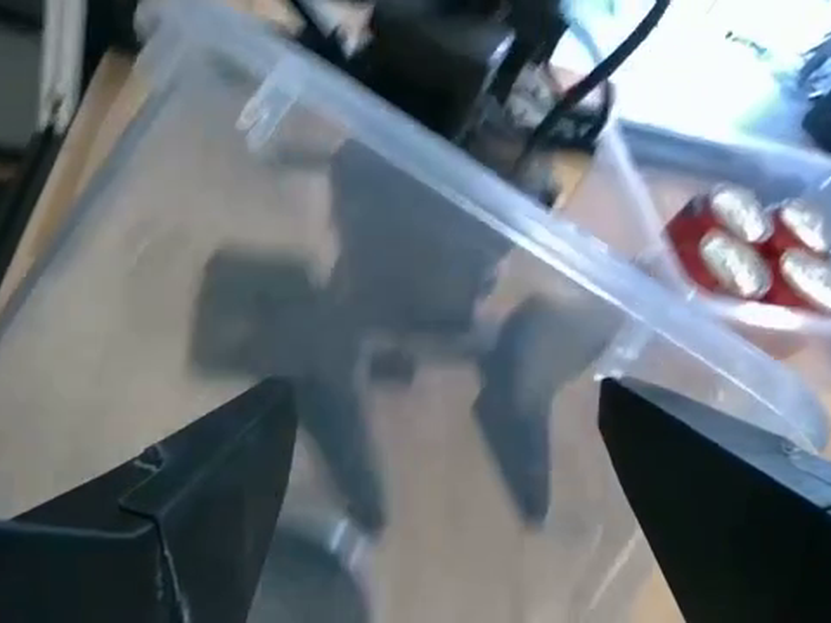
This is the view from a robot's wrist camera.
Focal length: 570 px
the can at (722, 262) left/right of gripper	Right.
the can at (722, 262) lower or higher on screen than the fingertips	Higher.
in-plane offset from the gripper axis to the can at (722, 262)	6.7 inches right and 1.3 inches down.
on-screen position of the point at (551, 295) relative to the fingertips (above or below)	Above.
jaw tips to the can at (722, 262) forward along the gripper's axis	8.7 inches.
